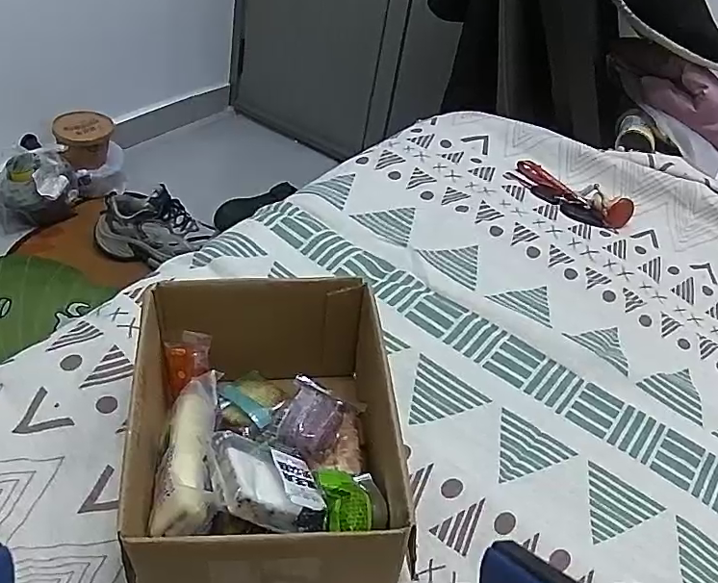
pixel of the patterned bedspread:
column 594, row 351
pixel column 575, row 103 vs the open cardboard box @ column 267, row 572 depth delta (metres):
0.582
